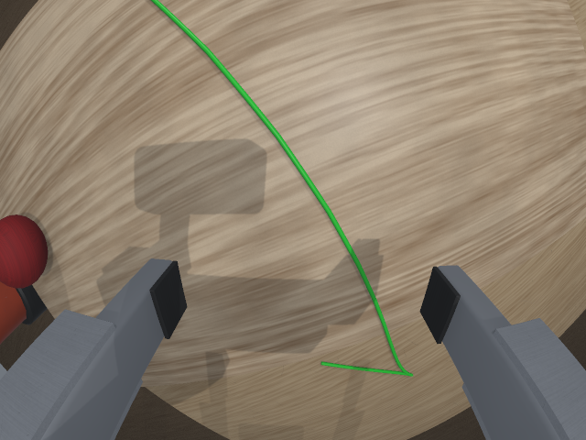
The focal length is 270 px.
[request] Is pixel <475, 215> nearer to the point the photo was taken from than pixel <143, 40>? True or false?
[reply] false
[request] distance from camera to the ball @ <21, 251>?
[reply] Estimated at 13.6 centimeters.
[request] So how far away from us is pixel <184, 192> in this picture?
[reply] It's 16.7 centimeters away.
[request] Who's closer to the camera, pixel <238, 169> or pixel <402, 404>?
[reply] The nearer one is pixel <238, 169>.
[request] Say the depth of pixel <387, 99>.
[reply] 14.7 centimeters from the camera.
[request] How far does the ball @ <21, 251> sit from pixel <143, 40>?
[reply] Around 18.8 centimeters, point to point.
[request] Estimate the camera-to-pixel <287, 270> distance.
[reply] 18.5 centimeters from the camera.
